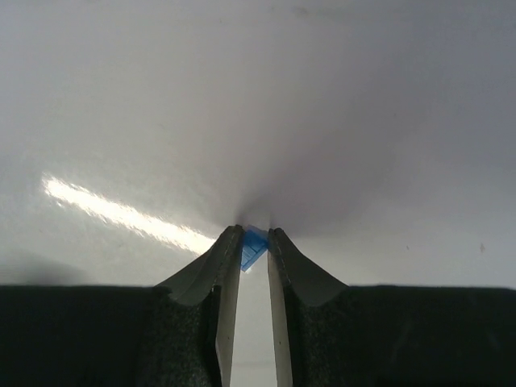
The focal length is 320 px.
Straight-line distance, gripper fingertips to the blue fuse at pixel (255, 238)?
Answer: 0.4 centimeters
